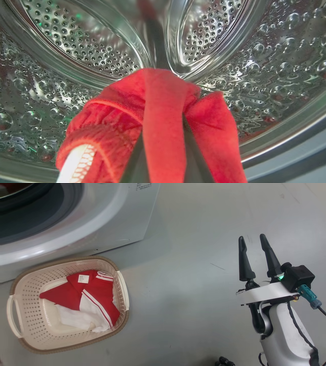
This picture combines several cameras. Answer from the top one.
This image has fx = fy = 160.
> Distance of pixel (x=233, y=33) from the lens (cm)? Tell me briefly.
The distance between the lens and pixel (x=233, y=33) is 32.3 cm.
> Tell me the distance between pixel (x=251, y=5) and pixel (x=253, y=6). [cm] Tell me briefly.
Taking depth into account, pixel (x=251, y=5) and pixel (x=253, y=6) are 0.5 cm apart.
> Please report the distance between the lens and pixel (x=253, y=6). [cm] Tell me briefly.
Measured from the camera, pixel (x=253, y=6) is 28.5 cm away.
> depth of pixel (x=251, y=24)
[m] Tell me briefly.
Relative to the camera, pixel (x=251, y=24) sits at a depth of 0.299 m.
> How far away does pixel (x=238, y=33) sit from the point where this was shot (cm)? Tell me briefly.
The camera is separated from pixel (x=238, y=33) by 31.9 cm.
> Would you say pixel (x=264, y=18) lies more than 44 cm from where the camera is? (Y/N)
N.
